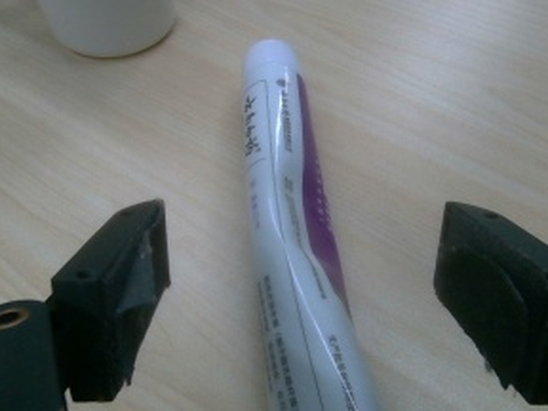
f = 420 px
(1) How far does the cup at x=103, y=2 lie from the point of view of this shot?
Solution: 19.6 cm
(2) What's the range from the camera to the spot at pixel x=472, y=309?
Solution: 8.1 cm
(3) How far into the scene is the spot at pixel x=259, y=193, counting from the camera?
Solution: 13.6 cm
